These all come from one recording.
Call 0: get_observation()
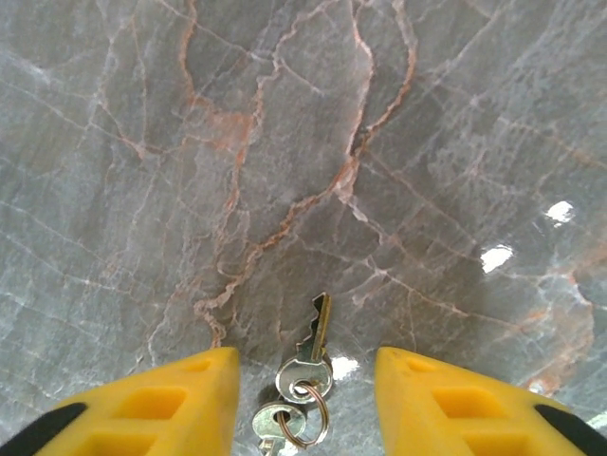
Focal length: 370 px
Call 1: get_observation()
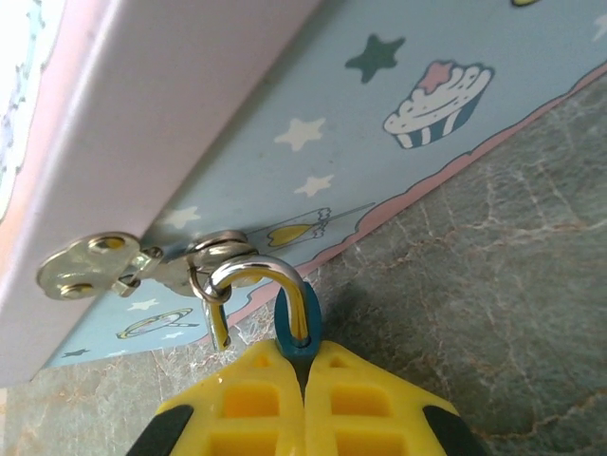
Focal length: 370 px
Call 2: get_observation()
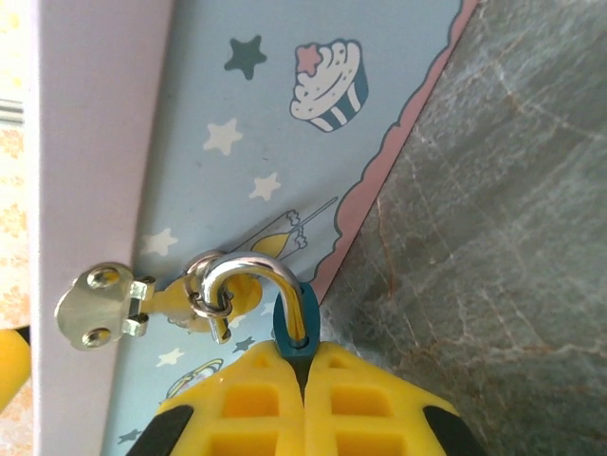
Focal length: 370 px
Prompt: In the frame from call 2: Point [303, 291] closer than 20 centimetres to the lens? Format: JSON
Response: {"result": true}

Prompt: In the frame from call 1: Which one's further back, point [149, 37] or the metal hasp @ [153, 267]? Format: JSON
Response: {"result": "metal hasp @ [153, 267]"}

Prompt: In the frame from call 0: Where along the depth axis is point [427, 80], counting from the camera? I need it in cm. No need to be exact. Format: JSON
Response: {"result_cm": 7}

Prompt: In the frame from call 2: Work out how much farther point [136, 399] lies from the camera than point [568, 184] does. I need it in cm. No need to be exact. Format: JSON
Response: {"result_cm": 4}

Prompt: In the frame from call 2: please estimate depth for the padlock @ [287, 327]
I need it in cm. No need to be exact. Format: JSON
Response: {"result_cm": 9}

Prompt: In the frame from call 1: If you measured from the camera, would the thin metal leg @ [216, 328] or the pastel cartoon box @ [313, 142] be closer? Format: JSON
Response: {"result": "pastel cartoon box"}

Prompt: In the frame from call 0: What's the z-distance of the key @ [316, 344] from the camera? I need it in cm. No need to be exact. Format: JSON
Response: {"result_cm": 9}

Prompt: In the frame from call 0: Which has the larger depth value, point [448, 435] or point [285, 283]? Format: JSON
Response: {"result": "point [285, 283]"}

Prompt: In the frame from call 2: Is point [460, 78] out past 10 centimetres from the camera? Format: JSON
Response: {"result": false}

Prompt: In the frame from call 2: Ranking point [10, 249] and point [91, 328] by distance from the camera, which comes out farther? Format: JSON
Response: {"result": "point [10, 249]"}

